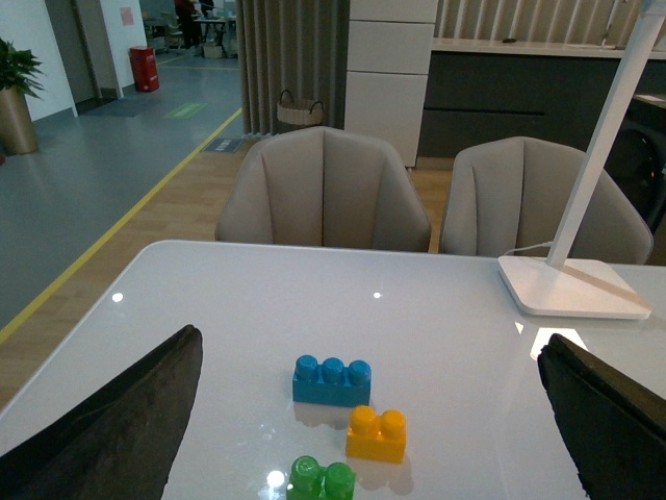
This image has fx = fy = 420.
How far away from the viewer does the spot at (334, 225) sit?
[A] 47.7 cm
[B] 97.5 cm
[C] 23.3 cm
Answer: [B] 97.5 cm
How far from the camera would you say the spot at (175, 354) is?
[A] 14.1 cm
[B] 23.3 cm
[C] 8.5 cm
Answer: [C] 8.5 cm
need distance the spot at (175, 354) to the spot at (418, 321)
[A] 62.4 cm
[B] 97.0 cm
Answer: [A] 62.4 cm
Hey, which is nearer the camera, the spot at (462, 410) or the spot at (646, 407)?
[A] the spot at (646, 407)
[B] the spot at (462, 410)
Answer: [A] the spot at (646, 407)
The spot at (423, 424) or the spot at (375, 216), farther from camera?
[A] the spot at (375, 216)
[B] the spot at (423, 424)
Answer: [A] the spot at (375, 216)
Find the distance between the spot at (462, 410) and the spot at (646, 407).
[A] 48.5 cm
[B] 14.4 cm
[C] 21.6 cm
[D] 32.3 cm
Answer: [A] 48.5 cm
